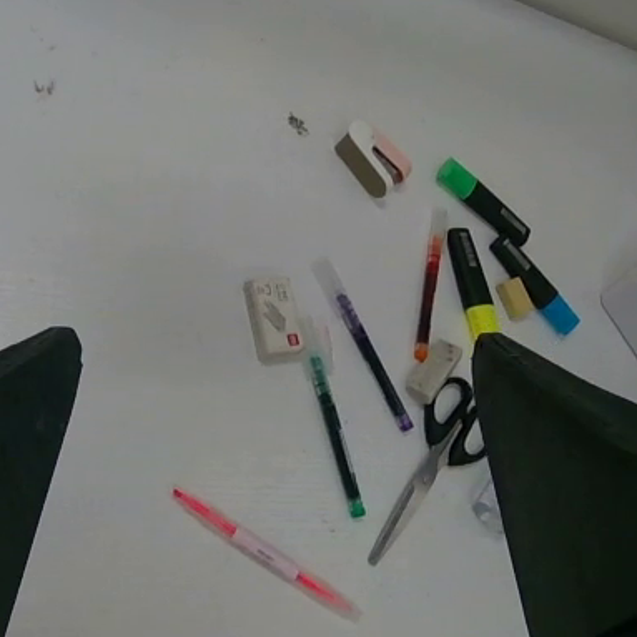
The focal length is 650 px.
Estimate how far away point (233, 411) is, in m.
0.427
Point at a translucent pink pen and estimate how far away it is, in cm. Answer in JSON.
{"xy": [271, 557], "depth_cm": 40.1}
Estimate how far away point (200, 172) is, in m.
0.483
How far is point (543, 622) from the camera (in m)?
0.106
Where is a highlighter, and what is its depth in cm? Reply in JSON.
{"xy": [511, 256], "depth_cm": 57.8}
